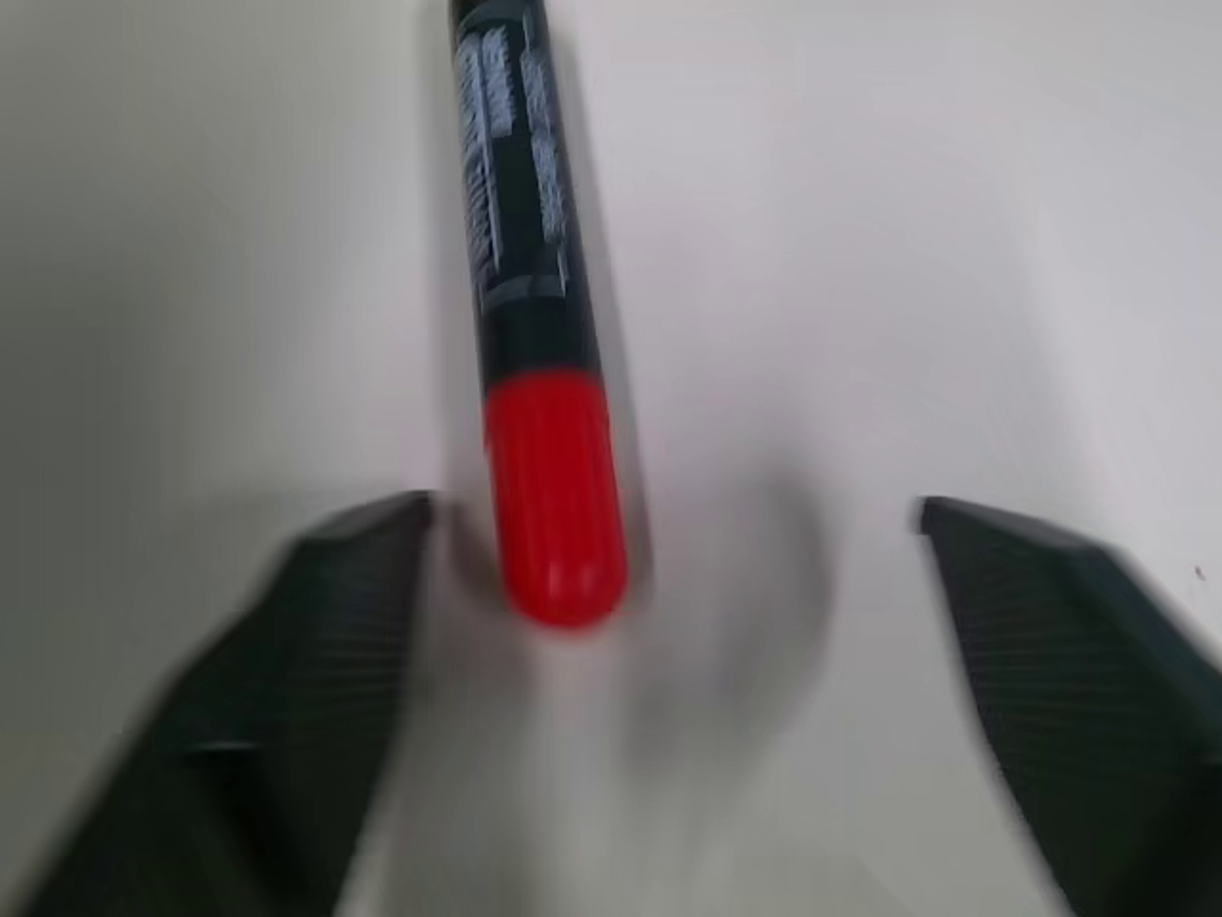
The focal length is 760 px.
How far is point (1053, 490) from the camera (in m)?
0.121
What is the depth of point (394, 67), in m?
0.144
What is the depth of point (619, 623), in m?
0.107
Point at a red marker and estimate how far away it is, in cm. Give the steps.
Location: (545, 402)
Opposite edges: (479, 319), (588, 304)
Size in pixels = sqrt((588 - 479)**2 + (319 - 304)**2) = 110 px
Real size ~ 1.6 cm
Distance = focal length * real size / size in pixels = 760 * 1.6 / 110 = 11.1 cm
